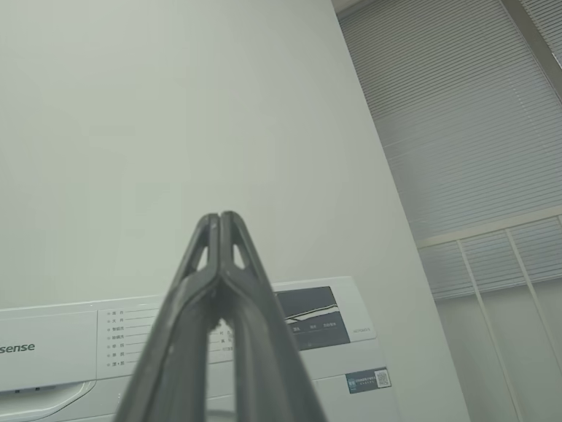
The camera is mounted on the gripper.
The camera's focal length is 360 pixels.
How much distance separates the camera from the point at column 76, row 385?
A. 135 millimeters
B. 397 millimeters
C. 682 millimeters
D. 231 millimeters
B.
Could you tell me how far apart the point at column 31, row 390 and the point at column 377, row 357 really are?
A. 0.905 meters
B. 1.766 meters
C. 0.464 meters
C.
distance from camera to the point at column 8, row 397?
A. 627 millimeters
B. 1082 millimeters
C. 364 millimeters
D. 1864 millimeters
C.
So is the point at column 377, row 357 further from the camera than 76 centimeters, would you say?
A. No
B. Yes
A.
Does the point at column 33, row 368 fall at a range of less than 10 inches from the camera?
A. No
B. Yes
A.
